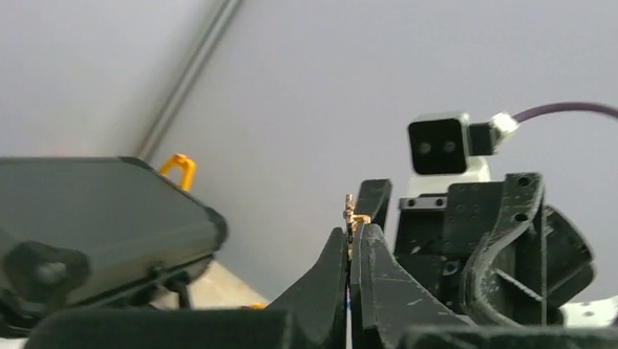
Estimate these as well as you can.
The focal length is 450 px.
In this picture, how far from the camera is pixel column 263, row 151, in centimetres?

86.1 cm

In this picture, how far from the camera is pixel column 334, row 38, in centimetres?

80.9 cm

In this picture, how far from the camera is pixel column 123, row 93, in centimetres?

79.4 cm

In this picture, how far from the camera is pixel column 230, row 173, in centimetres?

88.4 cm

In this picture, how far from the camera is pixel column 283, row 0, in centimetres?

83.1 cm

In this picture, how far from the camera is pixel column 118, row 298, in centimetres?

52.2 cm

